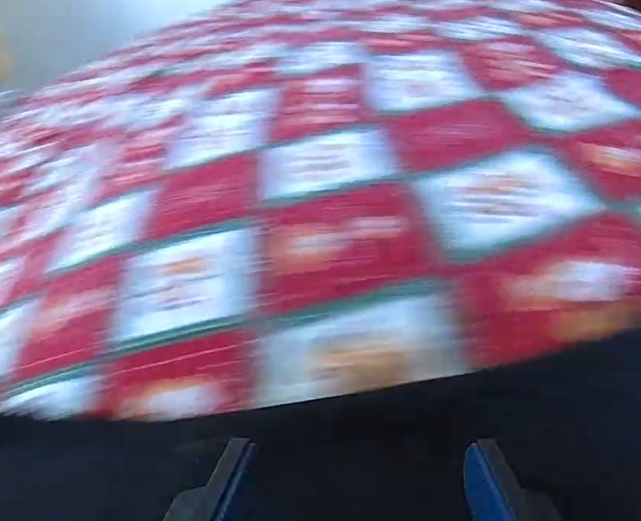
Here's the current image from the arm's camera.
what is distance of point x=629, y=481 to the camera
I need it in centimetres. 11.1 cm.
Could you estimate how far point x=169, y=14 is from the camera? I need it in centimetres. 202.2 cm.
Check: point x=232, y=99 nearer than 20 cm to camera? Nope.
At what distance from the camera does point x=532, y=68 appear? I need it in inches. 15.6 in.
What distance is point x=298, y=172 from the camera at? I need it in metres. 0.355 m.
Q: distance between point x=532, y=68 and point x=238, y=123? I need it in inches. 11.5 in.
